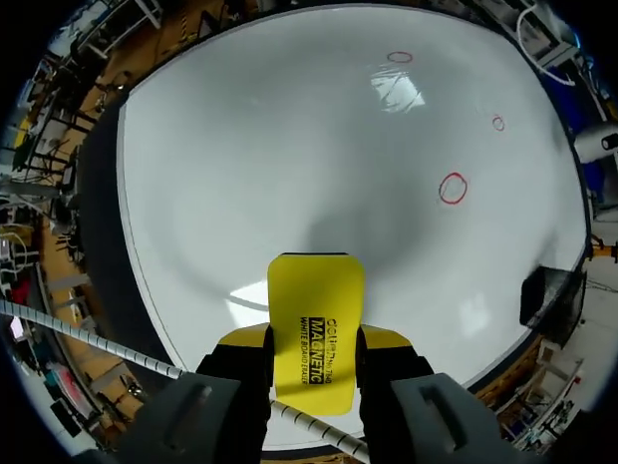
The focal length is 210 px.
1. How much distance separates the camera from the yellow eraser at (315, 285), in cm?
9.4
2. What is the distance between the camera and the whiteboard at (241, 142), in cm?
17.7
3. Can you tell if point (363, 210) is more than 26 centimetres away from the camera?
no
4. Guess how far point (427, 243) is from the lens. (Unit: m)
0.171
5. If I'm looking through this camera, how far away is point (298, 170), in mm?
175
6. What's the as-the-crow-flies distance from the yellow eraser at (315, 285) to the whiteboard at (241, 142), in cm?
15.1
